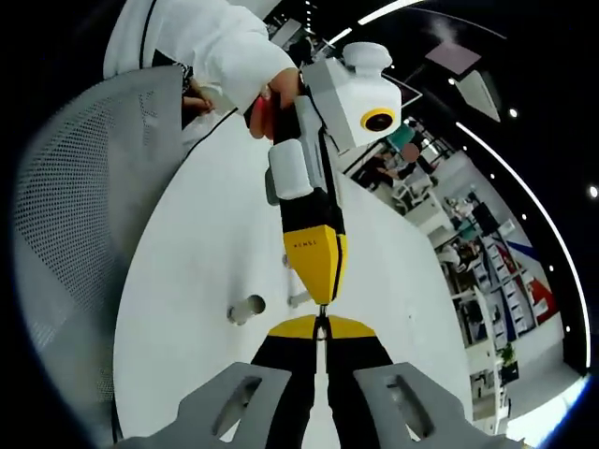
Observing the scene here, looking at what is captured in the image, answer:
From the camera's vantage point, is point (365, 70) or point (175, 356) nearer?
point (365, 70)

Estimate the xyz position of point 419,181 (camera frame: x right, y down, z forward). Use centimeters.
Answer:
(170.8, -75.2, 275.5)

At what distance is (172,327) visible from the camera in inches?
6.05

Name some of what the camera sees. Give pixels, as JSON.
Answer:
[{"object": "thin cotter pin", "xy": [320, 316]}]

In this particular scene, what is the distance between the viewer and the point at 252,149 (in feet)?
1.388

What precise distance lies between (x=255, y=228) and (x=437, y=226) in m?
3.611

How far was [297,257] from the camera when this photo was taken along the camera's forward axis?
0.109 metres

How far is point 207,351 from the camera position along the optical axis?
164 mm

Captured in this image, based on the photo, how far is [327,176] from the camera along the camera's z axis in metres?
0.153

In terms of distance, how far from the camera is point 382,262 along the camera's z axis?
50.7 centimetres

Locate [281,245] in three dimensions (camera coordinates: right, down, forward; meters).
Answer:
(-0.050, 0.028, 0.324)

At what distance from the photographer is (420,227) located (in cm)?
303.5

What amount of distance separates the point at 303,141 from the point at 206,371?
234 millimetres

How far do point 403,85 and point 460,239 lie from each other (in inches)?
149.45

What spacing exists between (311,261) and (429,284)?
756 millimetres

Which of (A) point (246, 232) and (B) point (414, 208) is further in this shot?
(B) point (414, 208)

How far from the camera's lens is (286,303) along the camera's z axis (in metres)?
0.267

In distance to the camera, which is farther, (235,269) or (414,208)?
(414,208)
